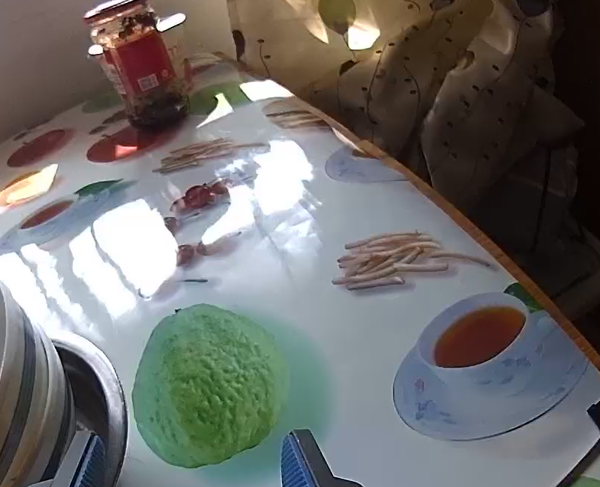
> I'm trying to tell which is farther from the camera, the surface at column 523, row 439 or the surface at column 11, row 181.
the surface at column 11, row 181
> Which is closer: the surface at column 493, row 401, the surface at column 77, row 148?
the surface at column 493, row 401
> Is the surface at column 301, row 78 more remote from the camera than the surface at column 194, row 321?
yes
